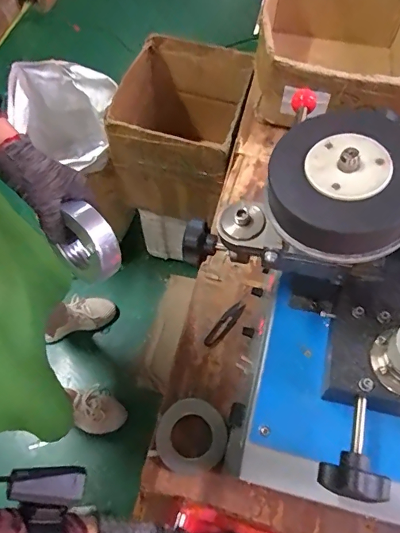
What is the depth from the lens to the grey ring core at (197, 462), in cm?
63.6
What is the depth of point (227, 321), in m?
0.722
